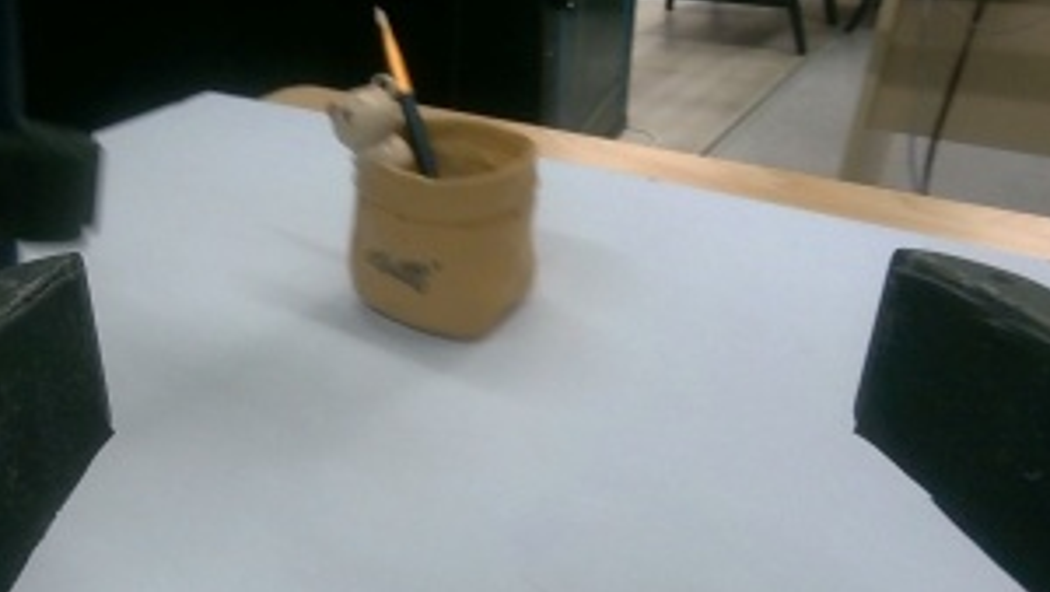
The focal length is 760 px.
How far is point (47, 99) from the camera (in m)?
1.211
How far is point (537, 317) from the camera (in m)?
0.348
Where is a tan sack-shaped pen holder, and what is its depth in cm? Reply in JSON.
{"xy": [439, 239], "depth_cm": 30.7}
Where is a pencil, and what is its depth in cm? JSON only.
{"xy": [425, 152], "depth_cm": 33.4}
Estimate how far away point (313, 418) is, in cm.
29.7
